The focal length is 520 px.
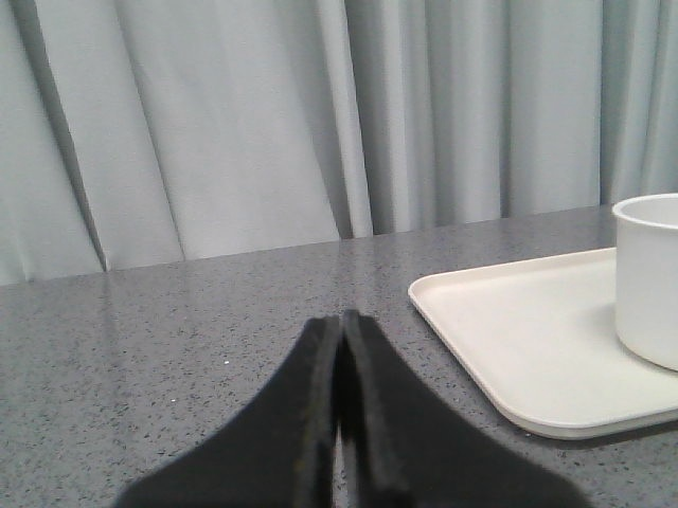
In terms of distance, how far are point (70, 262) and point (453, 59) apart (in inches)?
20.30

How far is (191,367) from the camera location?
36.8 cm

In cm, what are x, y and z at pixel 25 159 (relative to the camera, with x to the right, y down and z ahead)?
(-33.6, -7.6, 56.1)

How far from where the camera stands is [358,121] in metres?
0.635

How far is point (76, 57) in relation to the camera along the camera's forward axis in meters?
0.539

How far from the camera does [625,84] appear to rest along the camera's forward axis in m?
0.662

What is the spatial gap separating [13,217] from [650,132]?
782 mm

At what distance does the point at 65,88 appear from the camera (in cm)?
54.5

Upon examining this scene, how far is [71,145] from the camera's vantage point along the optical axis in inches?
22.66

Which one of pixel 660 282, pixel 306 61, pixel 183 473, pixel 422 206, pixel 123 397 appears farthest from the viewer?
pixel 422 206

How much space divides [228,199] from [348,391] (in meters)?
0.545

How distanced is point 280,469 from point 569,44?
2.281 ft

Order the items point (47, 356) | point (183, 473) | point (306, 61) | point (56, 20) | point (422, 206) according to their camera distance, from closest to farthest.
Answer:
point (183, 473)
point (47, 356)
point (56, 20)
point (306, 61)
point (422, 206)

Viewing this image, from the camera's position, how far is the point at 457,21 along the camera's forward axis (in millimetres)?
629

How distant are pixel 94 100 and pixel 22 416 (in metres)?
0.345

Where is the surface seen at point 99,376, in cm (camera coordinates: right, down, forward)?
(-17.0, 10.3, 36.9)

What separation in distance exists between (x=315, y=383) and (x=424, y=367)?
0.864 feet

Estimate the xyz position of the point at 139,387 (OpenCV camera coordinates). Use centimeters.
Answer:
(-13.3, 10.5, 34.7)

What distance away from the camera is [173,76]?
1.928ft

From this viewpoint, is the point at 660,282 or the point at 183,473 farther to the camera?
the point at 660,282

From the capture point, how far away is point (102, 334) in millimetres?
438

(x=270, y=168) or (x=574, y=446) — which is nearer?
(x=574, y=446)

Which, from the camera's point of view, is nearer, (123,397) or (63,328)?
(123,397)
